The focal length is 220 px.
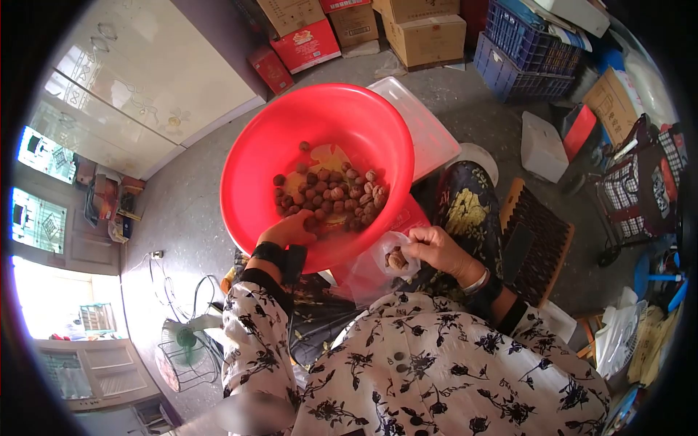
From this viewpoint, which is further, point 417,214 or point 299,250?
point 417,214

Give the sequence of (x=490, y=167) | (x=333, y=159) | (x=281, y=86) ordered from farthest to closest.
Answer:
(x=281, y=86) > (x=490, y=167) > (x=333, y=159)

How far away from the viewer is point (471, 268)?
0.342 m

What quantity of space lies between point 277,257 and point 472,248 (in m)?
0.366

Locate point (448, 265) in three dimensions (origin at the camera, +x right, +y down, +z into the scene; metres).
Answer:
(0.159, 0.074, 0.350)

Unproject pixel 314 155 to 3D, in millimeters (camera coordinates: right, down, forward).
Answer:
(-121, -204, 659)

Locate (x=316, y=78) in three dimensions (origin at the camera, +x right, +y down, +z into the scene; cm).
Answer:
(-23.3, -89.0, 116.9)

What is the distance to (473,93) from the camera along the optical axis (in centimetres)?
93.9

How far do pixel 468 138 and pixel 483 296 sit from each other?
32.60 inches

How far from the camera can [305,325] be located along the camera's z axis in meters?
0.444

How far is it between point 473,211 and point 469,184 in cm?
5.7

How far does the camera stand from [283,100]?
1.815 feet

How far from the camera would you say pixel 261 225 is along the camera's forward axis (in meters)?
0.554

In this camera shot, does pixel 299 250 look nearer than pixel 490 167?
Yes

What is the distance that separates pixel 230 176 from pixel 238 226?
0.151 meters

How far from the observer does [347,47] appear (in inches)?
43.48

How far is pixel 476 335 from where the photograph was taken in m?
0.234

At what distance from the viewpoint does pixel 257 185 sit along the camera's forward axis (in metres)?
0.590

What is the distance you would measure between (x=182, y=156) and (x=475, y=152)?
6.416 feet

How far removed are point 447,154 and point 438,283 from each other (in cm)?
36.3

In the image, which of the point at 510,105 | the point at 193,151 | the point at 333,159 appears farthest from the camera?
the point at 193,151

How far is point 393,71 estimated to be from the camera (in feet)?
3.455

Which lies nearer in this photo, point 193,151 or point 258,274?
point 258,274
